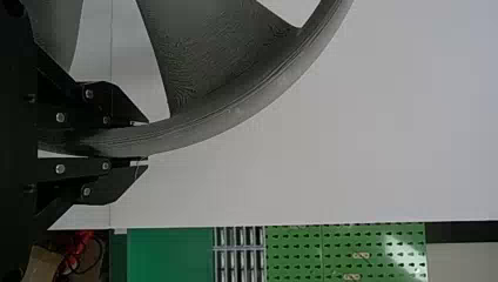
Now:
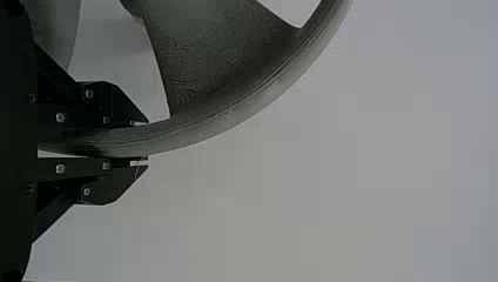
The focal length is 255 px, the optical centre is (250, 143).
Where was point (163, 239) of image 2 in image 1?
[235, 190]
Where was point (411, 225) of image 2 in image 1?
[415, 167]
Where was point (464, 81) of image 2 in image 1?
[445, 60]
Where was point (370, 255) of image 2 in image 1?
[387, 191]
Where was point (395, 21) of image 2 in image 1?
[390, 21]
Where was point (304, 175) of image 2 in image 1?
[333, 136]
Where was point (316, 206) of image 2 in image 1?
[344, 158]
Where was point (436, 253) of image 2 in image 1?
[435, 186]
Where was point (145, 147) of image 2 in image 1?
on the gripper
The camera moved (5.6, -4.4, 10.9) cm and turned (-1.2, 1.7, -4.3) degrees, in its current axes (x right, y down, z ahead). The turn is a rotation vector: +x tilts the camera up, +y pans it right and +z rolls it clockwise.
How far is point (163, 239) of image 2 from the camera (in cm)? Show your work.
Match in image 1: (235, 190)
Lens distortion: small
With the camera's turn undone = (235, 190) rotated by (1.2, -1.7, 4.3) degrees = (224, 183)
Disparity in x = 224 - 163 = 61 px
Pixels from centre = 224 - 250 = -26 px
Depth = (focal length * move right - pixels from centre * move ahead) / disparity = (255 * 5.6 - (-26) * 10.9) / 61 = (1428 - (-283.4)) / 61 = 1711.4 / 61 = 28.1 cm
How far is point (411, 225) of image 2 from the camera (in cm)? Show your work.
Match in image 1: (415, 167)
Lens distortion: small
With the camera's turn undone = (415, 167) rotated by (1.2, -1.7, 4.3) degrees = (402, 173)
Disparity in y = 173 - 225 = -52 px
Pixels from centre = 173 - 143 = 30 px
Depth = (focal length * move down - pixels from centre * move ahead) / disparity = (255 * (-4.4) - 30 * 10.9) / (-52) = (-1122 - 327) / (-52) = -1449 / (-52) = 27.9 cm
